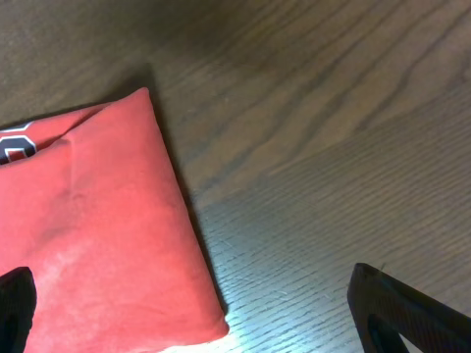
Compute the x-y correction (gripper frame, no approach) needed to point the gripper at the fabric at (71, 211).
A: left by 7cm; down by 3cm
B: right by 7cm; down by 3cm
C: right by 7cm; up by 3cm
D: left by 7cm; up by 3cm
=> A
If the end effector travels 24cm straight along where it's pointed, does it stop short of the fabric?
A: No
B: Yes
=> A
